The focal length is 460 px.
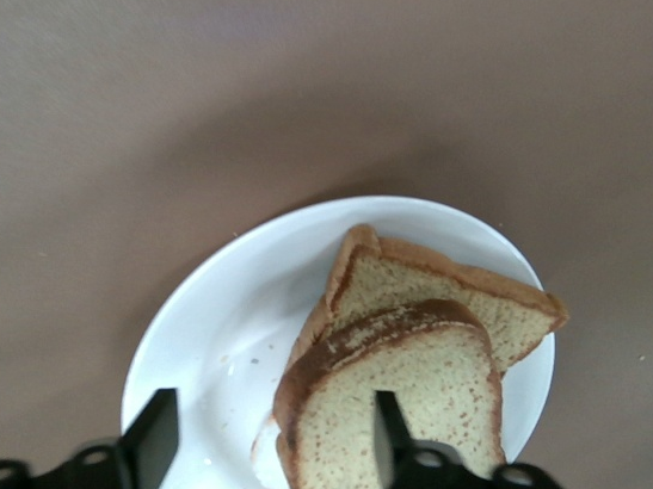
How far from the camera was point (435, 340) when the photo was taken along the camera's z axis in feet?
0.64

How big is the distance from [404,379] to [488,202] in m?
0.11

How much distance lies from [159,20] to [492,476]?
198 mm

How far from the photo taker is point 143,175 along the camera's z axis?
0.674ft

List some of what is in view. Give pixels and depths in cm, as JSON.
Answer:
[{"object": "white plate", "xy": [222, 327], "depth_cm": 22.1}, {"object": "darker tan slice", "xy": [450, 297], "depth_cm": 21.3}]

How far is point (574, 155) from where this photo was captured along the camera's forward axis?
255 millimetres

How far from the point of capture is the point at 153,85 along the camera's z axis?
0.19 meters

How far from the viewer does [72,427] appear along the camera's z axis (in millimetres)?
238

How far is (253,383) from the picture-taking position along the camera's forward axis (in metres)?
0.25

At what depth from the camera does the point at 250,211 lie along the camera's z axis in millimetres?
223

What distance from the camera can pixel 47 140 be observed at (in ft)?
0.63

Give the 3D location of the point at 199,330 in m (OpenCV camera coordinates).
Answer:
(-0.058, 0.040, 0.209)

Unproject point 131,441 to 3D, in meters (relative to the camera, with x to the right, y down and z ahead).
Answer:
(-0.052, 0.052, 0.120)

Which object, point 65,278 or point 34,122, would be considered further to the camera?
point 65,278

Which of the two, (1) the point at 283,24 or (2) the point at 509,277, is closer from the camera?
(1) the point at 283,24

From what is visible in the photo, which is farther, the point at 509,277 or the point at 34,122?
the point at 509,277

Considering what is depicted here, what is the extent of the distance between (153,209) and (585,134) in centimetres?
22.8

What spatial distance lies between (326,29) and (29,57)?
124 mm
